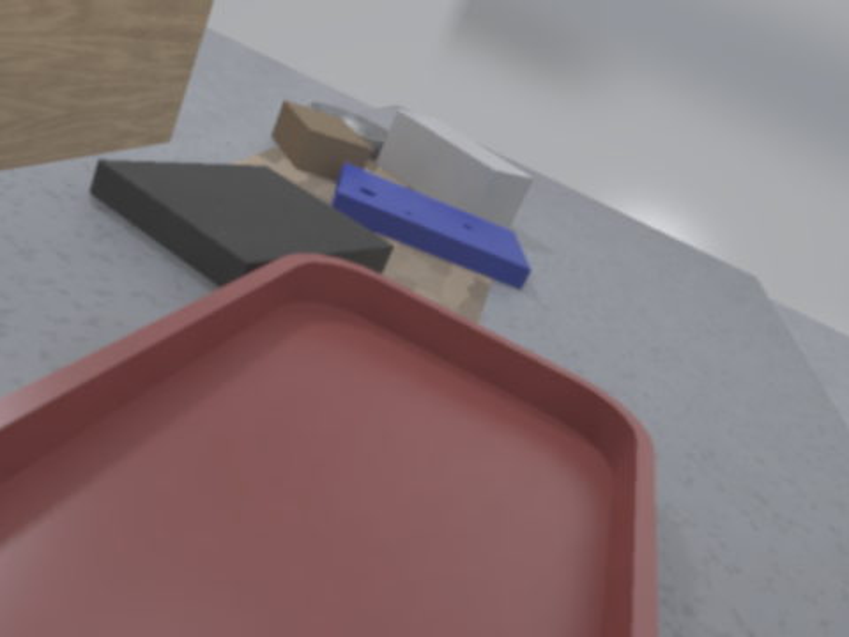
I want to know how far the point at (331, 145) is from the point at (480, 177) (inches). 5.4
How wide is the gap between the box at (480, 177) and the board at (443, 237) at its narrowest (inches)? 0.9
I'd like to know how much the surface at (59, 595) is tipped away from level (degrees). 0
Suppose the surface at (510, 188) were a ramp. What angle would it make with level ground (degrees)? 90
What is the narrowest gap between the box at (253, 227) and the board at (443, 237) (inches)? 1.7
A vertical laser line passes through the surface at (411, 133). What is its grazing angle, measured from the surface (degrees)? 0
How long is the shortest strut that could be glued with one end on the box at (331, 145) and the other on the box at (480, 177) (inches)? 2.5
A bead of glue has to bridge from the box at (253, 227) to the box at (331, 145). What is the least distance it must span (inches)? 4.0
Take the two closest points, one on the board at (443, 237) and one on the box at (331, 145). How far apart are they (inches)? 0.2
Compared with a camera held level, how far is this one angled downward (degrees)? 21
